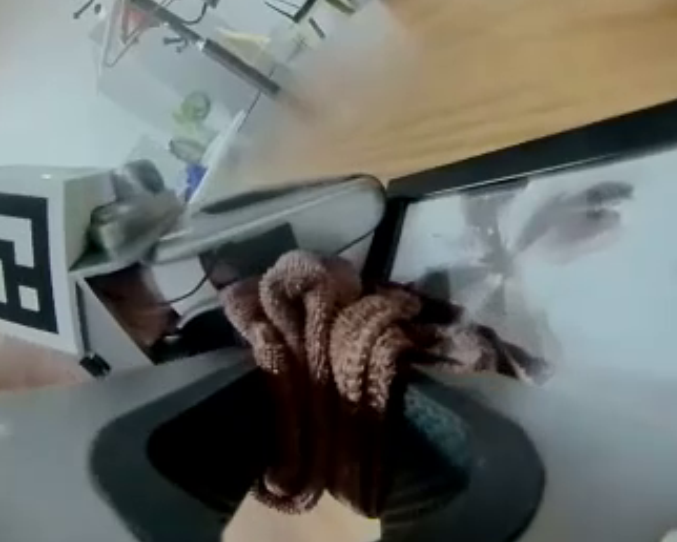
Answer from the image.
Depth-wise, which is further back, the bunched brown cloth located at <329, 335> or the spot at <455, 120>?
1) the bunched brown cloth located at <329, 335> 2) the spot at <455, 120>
2)
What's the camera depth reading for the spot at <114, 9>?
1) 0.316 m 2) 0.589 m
2)
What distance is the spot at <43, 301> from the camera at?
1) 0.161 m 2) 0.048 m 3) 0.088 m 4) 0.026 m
3)
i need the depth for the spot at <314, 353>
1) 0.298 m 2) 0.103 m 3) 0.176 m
2)
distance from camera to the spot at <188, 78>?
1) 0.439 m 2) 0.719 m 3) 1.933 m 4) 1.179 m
4)
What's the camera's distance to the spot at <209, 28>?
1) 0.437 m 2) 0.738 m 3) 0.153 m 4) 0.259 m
2)
